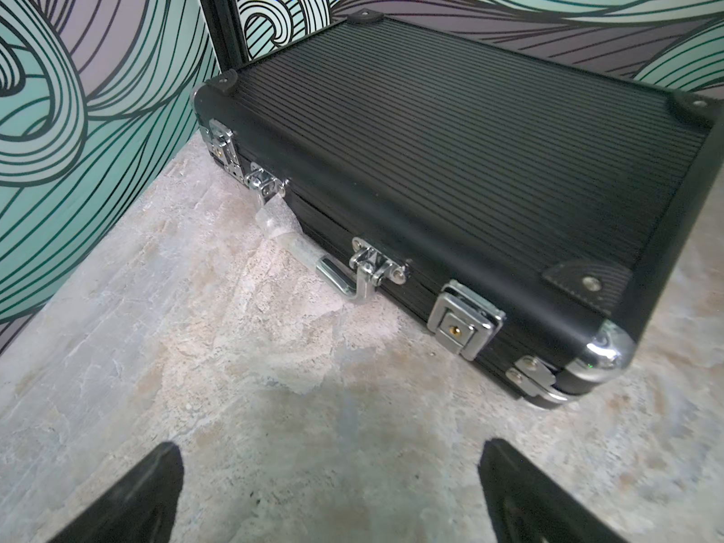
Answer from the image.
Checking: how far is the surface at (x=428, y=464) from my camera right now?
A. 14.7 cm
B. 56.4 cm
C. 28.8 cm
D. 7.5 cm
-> A
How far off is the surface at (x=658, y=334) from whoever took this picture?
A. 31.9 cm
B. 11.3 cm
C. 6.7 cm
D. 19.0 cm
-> D
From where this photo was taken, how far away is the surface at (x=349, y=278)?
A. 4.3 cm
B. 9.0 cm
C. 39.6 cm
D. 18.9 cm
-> D
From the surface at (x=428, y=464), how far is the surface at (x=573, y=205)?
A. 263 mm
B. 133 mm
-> B
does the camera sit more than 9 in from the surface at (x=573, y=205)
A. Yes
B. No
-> B
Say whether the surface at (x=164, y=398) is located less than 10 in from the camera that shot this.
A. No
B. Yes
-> B
